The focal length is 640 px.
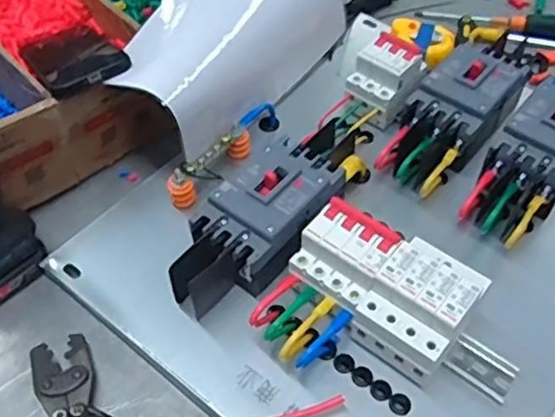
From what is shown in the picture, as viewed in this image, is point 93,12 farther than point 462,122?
Yes

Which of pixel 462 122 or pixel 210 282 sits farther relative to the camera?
pixel 462 122

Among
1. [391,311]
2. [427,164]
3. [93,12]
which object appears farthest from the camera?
[93,12]

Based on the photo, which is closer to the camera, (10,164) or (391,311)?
(391,311)

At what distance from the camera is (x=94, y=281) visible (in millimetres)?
586

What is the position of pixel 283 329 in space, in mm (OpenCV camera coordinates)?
(5, 102, 544)

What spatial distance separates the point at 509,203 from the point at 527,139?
0.213ft

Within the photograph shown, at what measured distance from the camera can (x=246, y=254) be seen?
53.6 cm

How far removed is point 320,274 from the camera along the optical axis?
20.79 inches

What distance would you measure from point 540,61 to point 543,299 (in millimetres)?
359

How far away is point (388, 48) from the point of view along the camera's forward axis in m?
0.672

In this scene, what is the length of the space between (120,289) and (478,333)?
315 millimetres

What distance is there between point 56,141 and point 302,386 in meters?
0.334

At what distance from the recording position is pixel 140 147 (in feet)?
2.340

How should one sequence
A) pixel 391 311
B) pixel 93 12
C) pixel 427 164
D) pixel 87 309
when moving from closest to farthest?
pixel 391 311 < pixel 87 309 < pixel 427 164 < pixel 93 12

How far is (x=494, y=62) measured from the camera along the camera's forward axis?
667 millimetres

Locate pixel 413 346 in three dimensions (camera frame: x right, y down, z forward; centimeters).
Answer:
(10.2, 10.4, 48.3)

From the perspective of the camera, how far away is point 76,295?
58.3 cm

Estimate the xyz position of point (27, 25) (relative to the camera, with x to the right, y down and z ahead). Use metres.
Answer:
(-0.285, -0.209, 0.733)

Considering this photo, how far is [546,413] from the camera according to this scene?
50.3cm

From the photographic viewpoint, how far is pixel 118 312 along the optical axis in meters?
0.567

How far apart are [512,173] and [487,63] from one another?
125 mm

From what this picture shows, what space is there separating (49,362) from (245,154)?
279mm
